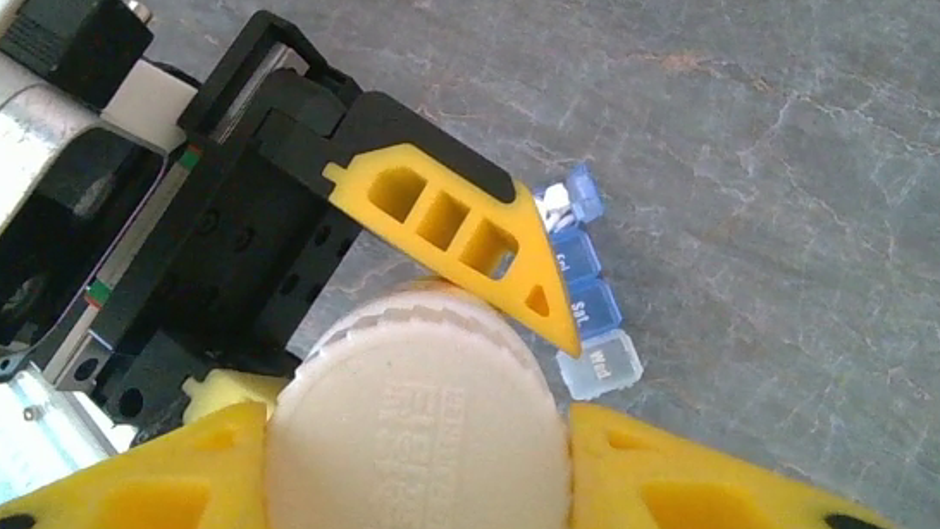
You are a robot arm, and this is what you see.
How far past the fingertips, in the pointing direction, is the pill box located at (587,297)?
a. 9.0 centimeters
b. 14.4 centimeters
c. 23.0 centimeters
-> c. 23.0 centimeters
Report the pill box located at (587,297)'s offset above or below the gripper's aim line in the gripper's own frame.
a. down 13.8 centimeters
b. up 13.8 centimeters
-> a. down 13.8 centimeters
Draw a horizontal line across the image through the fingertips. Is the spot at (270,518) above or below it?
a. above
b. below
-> b. below
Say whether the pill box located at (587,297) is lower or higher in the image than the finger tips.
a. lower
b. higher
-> b. higher
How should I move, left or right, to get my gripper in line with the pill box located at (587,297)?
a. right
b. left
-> a. right
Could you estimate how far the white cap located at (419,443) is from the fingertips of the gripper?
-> 1.5 centimeters
